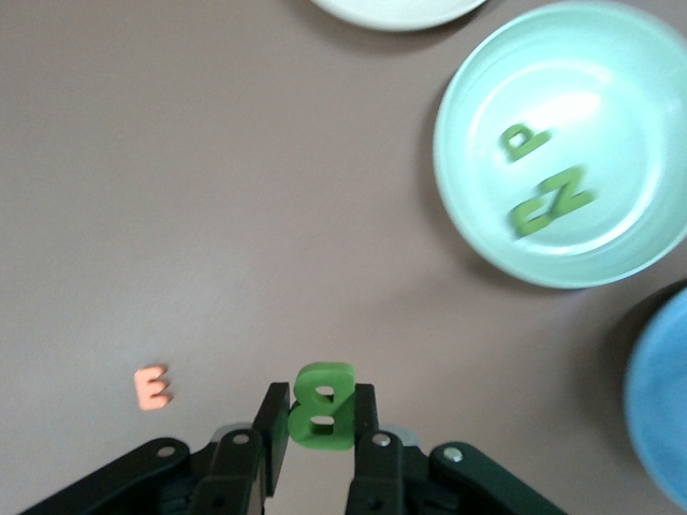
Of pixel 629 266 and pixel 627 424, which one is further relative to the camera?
pixel 627 424

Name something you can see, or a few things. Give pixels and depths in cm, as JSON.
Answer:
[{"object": "green plate", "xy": [632, 258], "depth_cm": 30.0}]

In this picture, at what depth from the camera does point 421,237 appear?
0.32 metres

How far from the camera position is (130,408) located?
330 millimetres

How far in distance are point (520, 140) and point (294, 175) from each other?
0.566 ft

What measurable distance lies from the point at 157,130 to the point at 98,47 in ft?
0.26

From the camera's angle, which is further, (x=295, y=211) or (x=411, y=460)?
(x=295, y=211)

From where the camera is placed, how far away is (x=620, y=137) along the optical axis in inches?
12.21

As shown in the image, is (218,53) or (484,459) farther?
(218,53)

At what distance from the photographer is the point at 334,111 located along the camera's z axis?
0.32m

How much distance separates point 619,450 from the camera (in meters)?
0.32

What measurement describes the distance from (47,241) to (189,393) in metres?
0.16

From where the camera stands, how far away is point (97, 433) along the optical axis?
1.089 feet

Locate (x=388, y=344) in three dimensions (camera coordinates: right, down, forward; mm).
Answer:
(32, 64, 325)

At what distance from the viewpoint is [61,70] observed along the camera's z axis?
1.052ft

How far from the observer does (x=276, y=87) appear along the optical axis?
1.045 feet

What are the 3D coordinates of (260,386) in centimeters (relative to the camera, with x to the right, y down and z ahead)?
(-6.8, 9.8, 32.8)

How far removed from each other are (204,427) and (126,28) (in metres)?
0.32
